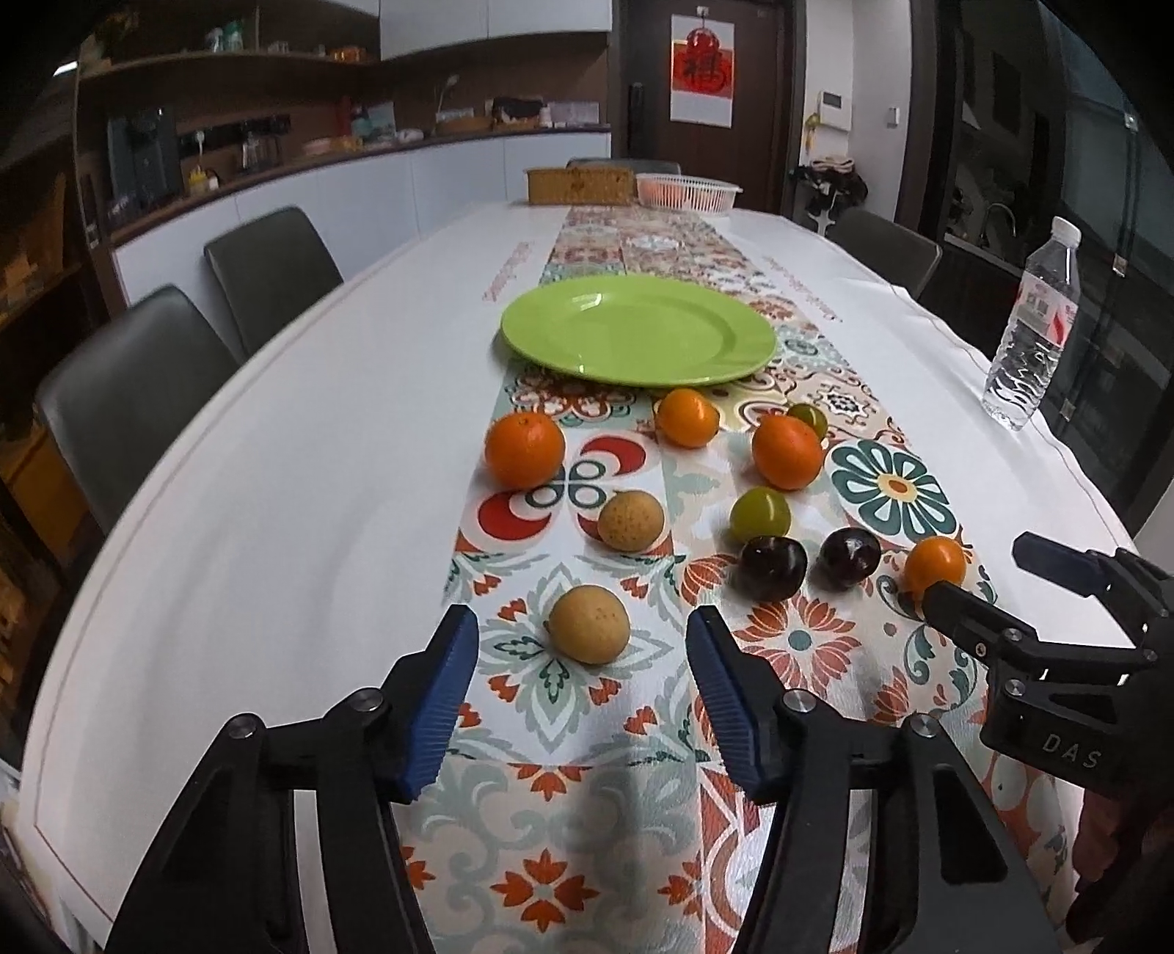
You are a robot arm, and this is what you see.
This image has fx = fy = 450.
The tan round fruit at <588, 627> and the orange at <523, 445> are 93 mm apart.
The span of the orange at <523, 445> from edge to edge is 38 mm.
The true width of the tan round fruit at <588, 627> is 28 mm.
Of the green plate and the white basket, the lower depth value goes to the green plate.
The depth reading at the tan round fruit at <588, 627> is 147 mm.
